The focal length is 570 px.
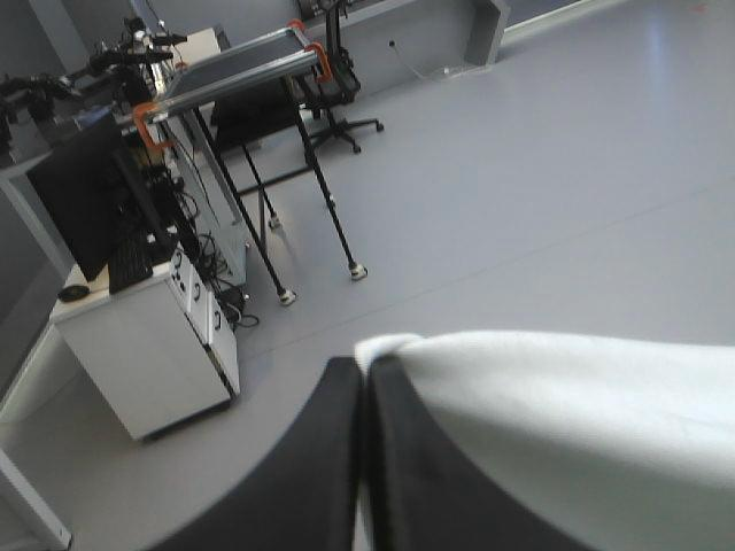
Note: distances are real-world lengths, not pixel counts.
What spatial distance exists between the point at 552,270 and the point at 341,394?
2.372m

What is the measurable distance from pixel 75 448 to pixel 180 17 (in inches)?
104.79

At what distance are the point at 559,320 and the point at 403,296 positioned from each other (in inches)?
27.99

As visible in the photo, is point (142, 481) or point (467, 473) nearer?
point (467, 473)

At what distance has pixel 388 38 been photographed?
3.805 m

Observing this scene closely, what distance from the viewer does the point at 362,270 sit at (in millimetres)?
2812

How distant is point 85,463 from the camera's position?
2361 mm

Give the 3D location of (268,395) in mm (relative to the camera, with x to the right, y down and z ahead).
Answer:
(-385, 605, 2317)

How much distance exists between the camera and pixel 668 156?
8.930 ft

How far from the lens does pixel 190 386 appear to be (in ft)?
7.304

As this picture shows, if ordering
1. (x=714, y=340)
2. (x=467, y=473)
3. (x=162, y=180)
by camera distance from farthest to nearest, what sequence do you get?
(x=162, y=180) > (x=714, y=340) > (x=467, y=473)

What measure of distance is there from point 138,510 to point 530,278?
5.631 feet

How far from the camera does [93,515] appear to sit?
2.083 metres

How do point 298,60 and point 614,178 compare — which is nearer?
point 298,60

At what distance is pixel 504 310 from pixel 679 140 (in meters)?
1.375

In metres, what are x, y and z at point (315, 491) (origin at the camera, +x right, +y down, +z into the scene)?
(-0.006, 0.030, 0.070)

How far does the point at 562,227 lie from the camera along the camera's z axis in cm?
254.4

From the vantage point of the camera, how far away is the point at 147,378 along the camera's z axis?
218.2 centimetres

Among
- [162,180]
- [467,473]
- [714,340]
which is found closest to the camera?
[467,473]

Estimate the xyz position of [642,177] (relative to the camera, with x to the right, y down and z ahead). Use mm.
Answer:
(1295, -324, 2652)

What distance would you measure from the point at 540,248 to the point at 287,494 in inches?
100.06

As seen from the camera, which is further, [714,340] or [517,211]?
[517,211]

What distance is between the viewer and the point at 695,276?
2043 millimetres
